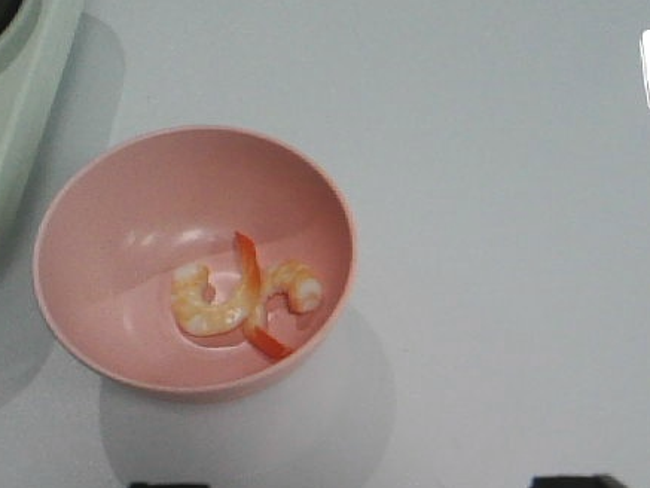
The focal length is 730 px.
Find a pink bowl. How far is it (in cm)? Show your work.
Position in the image: (164, 201)
Edge pixels: (151, 390), (237, 130)
Apparent size = sqrt((237 - 151)^2 + (390 - 130)^2) = 274 px
Real size: about 12.5 cm
Depth = focal length * real size / apparent size = 730 * 12.5 / 274 = 33.3 cm
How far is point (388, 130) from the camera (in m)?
0.427
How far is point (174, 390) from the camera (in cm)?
27.9
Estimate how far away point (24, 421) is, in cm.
33.4
